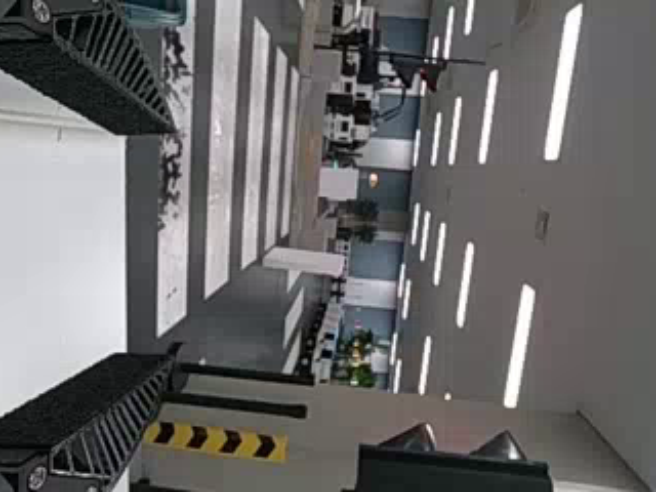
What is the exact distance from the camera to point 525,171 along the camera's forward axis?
451.1 cm

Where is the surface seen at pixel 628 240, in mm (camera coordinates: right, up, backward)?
(1812, 32, -2654)

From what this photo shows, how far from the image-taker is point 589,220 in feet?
10.33

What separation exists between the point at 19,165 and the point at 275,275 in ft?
18.06

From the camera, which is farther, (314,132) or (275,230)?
(314,132)

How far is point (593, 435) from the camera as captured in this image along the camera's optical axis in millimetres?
2718

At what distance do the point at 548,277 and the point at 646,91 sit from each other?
63.80 inches

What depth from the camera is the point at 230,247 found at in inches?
148.22

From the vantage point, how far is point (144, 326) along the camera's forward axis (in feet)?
7.75

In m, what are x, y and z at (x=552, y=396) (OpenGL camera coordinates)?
(1.731, -1.164, -3.406)

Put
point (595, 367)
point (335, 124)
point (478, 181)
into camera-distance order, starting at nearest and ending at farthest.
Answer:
point (595, 367), point (478, 181), point (335, 124)

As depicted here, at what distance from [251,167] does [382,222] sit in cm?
931.9

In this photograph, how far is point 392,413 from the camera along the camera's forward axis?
2.84m

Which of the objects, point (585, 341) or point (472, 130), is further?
point (472, 130)

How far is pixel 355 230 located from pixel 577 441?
1071.9cm

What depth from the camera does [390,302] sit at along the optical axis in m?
13.33

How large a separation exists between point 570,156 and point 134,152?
3195 millimetres

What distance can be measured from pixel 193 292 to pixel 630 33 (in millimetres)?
3338

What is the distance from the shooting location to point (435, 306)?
8448 millimetres

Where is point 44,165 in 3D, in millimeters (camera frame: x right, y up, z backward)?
(-316, 90, -491)

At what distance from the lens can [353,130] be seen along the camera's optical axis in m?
9.21

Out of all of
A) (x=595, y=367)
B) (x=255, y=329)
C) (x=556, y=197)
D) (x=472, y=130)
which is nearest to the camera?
(x=595, y=367)

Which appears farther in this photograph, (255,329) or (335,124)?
(335,124)
